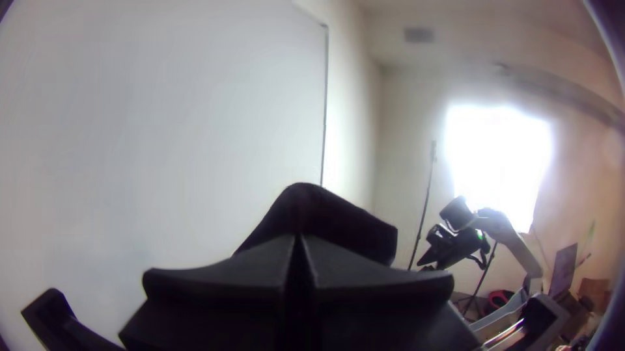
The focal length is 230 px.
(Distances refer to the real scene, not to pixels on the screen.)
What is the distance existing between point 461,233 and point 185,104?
0.76 metres

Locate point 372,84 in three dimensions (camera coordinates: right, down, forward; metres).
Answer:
(0.582, -0.741, 1.557)

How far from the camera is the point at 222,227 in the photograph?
2.428ft

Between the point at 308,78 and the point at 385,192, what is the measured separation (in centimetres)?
130.9

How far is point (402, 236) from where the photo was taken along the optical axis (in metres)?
1.84

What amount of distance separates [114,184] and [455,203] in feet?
2.60

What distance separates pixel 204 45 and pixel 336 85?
0.80m

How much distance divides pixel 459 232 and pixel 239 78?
76.3cm

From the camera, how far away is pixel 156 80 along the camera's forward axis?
1.511 ft

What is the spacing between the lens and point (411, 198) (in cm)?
176.7

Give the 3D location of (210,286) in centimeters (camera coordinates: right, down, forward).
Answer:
(-1.7, 2.1, 3.8)

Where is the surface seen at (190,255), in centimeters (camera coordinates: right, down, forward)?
(-34.5, 24.5, 64.2)

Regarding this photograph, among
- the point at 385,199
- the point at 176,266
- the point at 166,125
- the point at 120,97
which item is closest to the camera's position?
the point at 120,97

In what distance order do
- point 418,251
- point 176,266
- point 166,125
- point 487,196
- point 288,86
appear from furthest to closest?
point 418,251
point 487,196
point 288,86
point 176,266
point 166,125

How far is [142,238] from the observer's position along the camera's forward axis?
508 millimetres

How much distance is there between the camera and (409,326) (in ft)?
0.11

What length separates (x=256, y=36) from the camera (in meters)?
0.69

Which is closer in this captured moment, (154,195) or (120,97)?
(120,97)

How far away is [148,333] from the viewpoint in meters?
0.03

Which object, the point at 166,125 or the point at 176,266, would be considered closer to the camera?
the point at 166,125

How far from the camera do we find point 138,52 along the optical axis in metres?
0.39

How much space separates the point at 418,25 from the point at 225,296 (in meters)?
2.10

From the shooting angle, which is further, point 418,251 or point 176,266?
point 418,251
